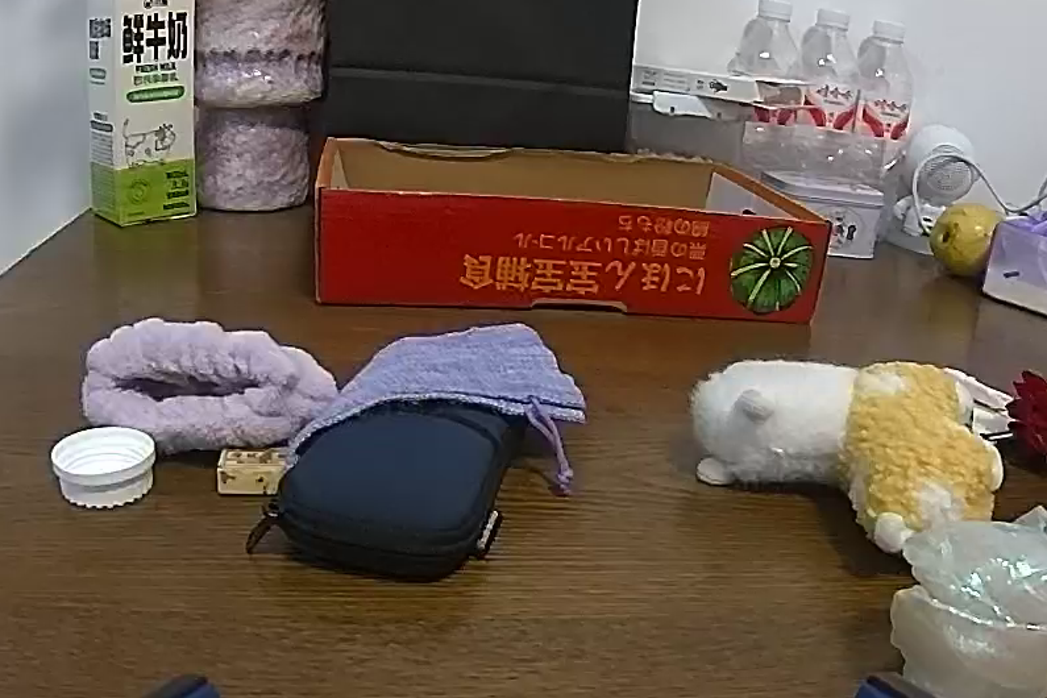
**Question:** For a grab at the centre of this view, which way would the grab be too far relative to the fluffy purple headband, left or right?
**Answer:** Right.

**Question:** Which side, left or right, should the arm veer to avoid clipping the white bottle cap at column 107, row 469?
**Answer:** Right.

